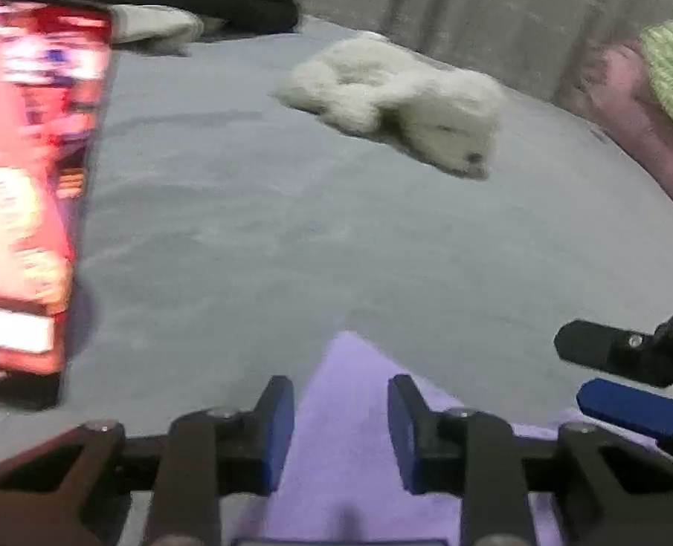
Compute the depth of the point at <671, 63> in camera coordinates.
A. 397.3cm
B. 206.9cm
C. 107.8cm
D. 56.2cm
C.
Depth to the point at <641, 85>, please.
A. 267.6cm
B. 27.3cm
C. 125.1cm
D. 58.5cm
C.
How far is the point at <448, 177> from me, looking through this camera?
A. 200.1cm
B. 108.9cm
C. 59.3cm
C.
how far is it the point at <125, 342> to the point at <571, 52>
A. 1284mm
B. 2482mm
B.
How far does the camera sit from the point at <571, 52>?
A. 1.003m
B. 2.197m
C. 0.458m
B.
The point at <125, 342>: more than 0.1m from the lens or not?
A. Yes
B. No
A.
